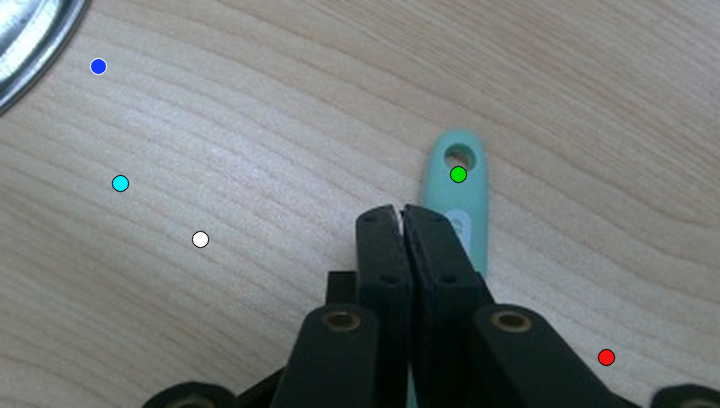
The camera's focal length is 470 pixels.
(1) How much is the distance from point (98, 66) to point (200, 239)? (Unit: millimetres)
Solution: ~58 mm
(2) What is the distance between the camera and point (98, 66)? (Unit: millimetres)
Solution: ~129 mm
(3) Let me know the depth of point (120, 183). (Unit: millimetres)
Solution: ~121 mm
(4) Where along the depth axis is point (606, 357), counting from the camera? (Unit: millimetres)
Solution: ~115 mm
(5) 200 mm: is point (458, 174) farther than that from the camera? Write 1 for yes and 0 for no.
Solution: 0
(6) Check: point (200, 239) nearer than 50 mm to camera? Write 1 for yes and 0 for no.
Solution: 0
